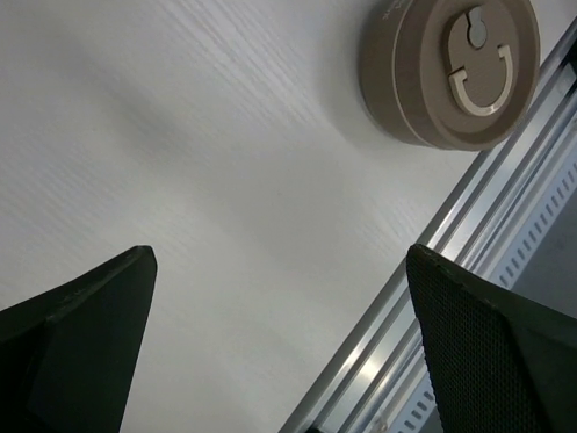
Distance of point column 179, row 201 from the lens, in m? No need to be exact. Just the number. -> 0.27
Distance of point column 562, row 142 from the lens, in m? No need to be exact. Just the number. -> 0.45
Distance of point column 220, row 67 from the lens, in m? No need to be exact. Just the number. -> 0.27
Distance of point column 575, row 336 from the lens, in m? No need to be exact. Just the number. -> 0.08
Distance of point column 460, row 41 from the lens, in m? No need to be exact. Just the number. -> 0.28
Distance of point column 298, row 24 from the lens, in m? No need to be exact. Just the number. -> 0.29
